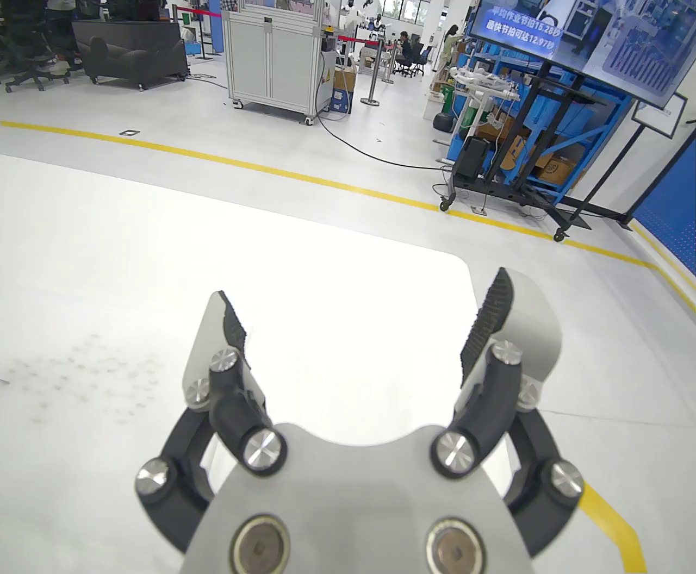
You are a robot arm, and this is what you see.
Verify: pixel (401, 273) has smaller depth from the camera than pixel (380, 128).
Yep
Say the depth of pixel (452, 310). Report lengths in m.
It's about 0.37 m away.
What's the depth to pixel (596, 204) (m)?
Roughly 2.67 m.
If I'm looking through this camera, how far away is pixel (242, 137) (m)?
Roughly 2.38 m.
